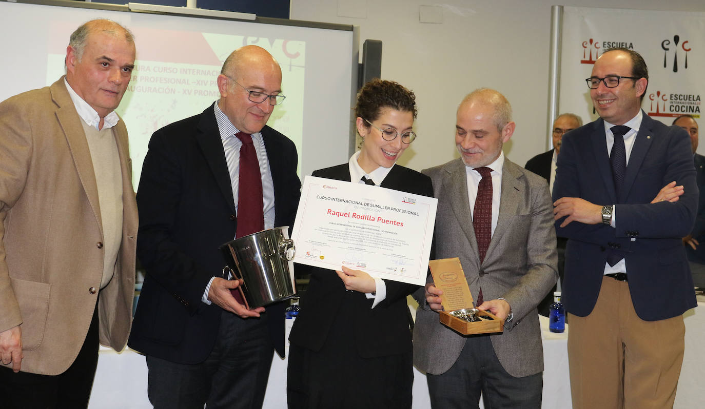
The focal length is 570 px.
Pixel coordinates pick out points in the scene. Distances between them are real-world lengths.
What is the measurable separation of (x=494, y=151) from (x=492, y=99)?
9.1 inches

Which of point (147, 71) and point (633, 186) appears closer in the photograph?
point (633, 186)

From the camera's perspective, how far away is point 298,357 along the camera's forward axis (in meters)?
2.29

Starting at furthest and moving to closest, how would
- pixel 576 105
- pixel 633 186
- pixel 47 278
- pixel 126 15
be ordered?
pixel 576 105 > pixel 126 15 > pixel 633 186 > pixel 47 278

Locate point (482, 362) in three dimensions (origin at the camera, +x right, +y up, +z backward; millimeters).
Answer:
(561, -682, -2469)

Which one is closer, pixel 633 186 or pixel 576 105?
pixel 633 186

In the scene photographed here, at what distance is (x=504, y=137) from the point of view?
2.58 metres

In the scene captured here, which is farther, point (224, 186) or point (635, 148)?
point (635, 148)

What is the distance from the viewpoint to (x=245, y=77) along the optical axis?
2484 mm

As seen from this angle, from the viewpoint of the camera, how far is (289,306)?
3650mm

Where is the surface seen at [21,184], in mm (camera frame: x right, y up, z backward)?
(-1184, 73, -2051)

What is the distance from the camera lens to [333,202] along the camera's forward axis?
90.8 inches

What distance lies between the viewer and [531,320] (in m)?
2.56

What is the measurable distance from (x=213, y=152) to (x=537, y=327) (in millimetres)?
1633

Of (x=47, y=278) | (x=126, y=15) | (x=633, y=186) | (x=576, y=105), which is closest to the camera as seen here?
(x=47, y=278)

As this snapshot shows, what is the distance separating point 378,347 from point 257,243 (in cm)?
62

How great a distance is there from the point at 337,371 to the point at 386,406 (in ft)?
0.78

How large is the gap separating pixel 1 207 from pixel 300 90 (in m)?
3.17

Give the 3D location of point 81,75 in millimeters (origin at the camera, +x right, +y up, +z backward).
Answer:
(-1079, 513, -2279)

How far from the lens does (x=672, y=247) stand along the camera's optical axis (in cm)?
296

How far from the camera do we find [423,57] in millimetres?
6461

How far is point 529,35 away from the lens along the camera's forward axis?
6613 mm

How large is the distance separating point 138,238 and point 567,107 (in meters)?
5.54
